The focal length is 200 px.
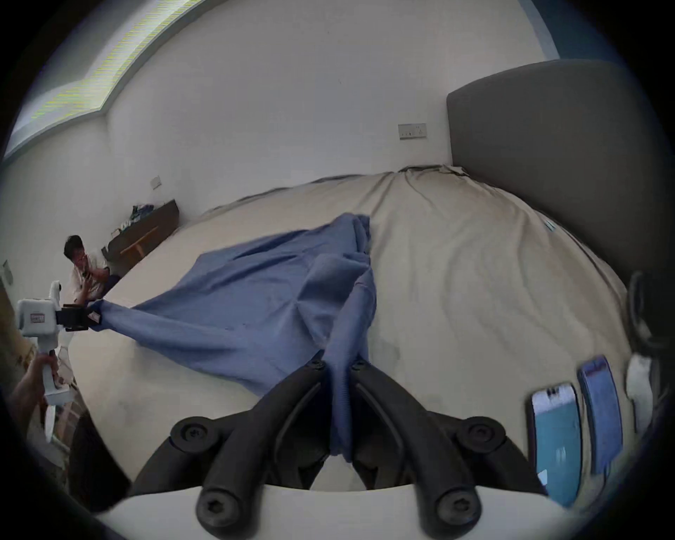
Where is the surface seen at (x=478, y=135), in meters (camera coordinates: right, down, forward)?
(0.654, -0.624, 0.632)

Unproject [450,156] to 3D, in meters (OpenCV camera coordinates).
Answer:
(0.735, -0.746, 1.032)

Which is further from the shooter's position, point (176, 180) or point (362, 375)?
point (176, 180)

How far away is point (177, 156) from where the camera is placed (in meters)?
1.145

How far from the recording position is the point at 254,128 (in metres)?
1.050

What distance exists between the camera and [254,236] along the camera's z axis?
618 millimetres

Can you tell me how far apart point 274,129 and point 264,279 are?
1.211m

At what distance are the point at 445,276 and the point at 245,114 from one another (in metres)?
1.495

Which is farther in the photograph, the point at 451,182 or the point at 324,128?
the point at 324,128

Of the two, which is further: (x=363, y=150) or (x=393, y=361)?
(x=363, y=150)

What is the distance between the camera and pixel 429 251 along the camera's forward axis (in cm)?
35.9

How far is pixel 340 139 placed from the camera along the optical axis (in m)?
1.075

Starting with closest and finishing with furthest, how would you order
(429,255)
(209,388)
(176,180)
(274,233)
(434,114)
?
(209,388) → (429,255) → (274,233) → (434,114) → (176,180)

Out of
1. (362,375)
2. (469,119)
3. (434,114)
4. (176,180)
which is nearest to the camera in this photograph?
(362,375)

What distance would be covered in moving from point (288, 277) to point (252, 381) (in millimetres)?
181

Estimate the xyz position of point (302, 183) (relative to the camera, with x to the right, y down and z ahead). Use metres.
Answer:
(-0.238, -0.596, 1.277)

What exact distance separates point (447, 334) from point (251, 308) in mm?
274

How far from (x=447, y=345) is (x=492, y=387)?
76mm

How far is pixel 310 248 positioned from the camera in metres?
0.378

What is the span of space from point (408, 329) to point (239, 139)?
4.982ft

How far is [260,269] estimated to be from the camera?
1.197ft

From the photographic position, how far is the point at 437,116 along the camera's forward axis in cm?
89.6

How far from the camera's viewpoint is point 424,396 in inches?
6.38
